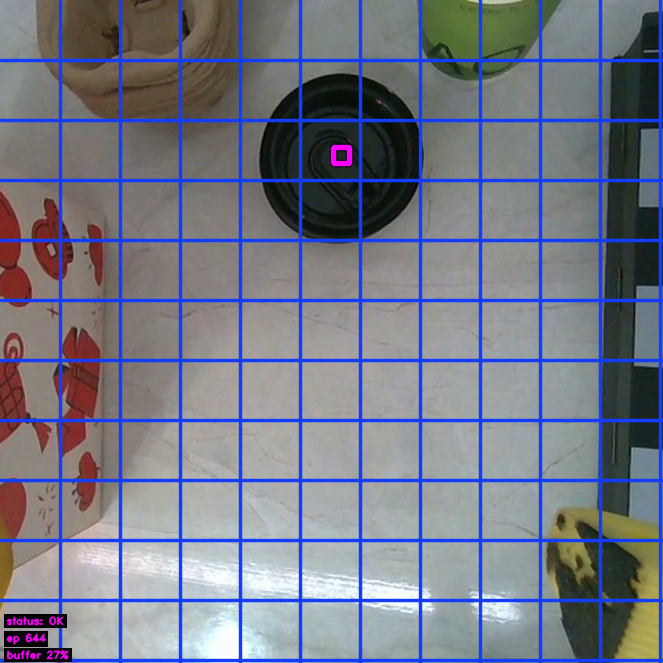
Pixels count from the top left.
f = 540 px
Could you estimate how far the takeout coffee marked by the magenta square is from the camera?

31.7 centimeters

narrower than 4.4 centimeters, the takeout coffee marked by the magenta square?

no

